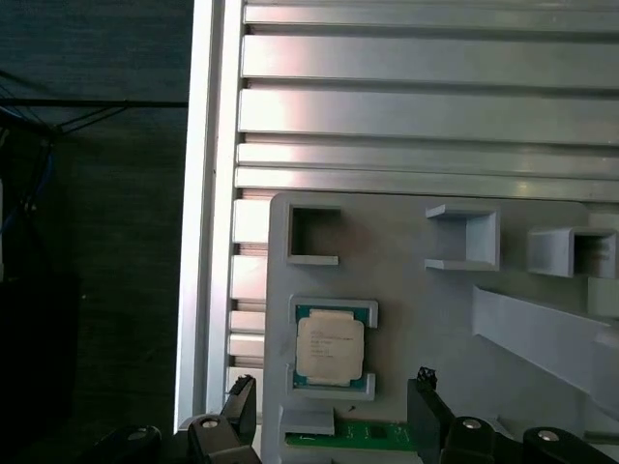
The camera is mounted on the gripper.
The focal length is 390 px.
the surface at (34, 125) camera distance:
97.8 centimeters
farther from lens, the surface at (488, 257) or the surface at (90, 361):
the surface at (90, 361)
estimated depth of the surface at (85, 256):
113.8 centimeters
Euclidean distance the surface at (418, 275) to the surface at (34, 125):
110.7 centimeters
